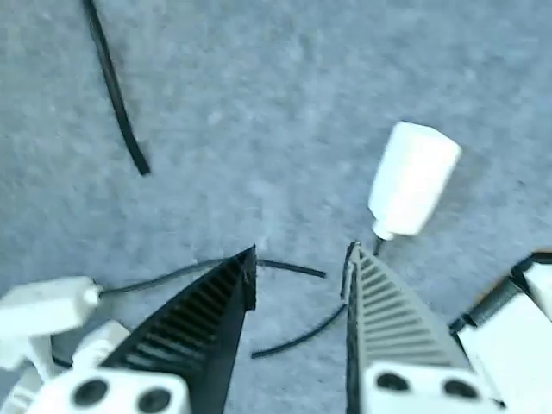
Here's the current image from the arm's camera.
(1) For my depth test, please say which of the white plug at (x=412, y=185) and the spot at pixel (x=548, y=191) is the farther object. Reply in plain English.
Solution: That would be the spot at pixel (x=548, y=191).
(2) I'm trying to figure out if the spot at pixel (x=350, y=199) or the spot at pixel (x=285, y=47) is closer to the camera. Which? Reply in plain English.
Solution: The spot at pixel (x=285, y=47) is closest.
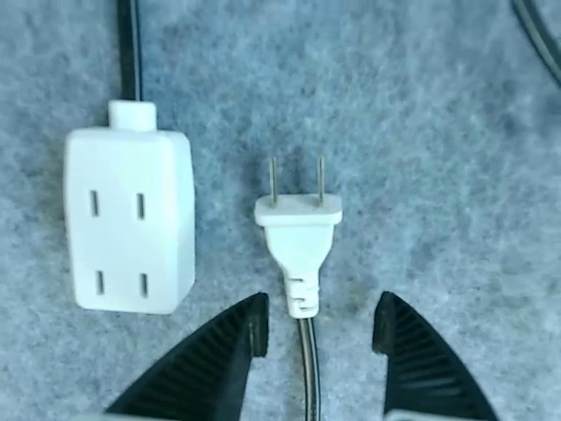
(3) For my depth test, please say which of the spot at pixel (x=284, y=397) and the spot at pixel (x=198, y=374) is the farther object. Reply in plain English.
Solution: That would be the spot at pixel (x=284, y=397).
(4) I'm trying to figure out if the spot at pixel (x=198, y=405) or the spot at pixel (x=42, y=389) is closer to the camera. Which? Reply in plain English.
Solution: The spot at pixel (x=198, y=405) is closest.
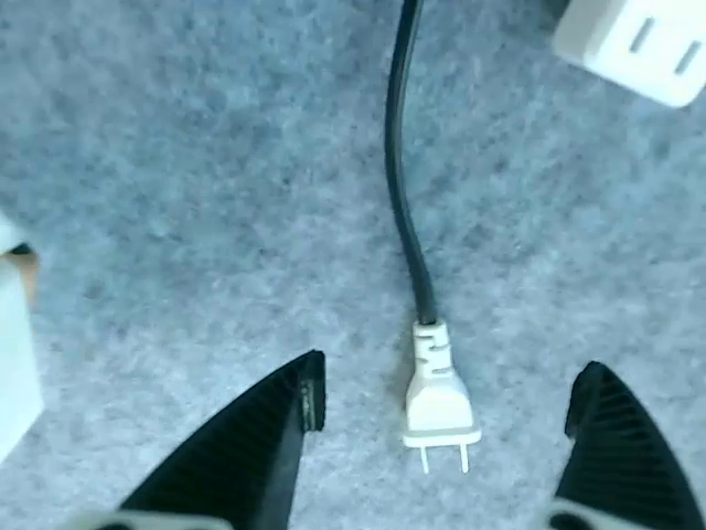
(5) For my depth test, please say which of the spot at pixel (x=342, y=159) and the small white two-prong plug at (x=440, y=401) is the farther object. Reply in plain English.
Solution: That would be the small white two-prong plug at (x=440, y=401).
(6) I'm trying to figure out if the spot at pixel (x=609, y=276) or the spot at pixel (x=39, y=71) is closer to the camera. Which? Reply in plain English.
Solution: The spot at pixel (x=39, y=71) is closest.
